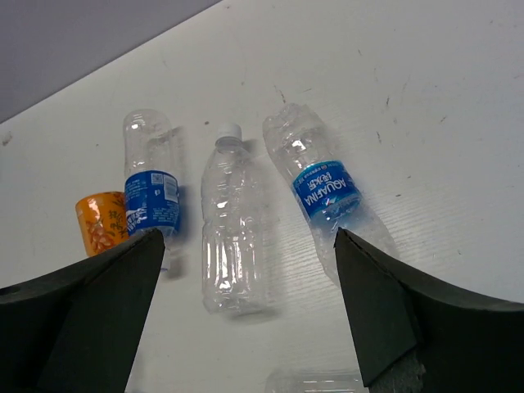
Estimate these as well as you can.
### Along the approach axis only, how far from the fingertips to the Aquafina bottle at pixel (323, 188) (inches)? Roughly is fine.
Close to 4in.

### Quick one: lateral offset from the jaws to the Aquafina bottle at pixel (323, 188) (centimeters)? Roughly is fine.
Maybe 6cm to the right.

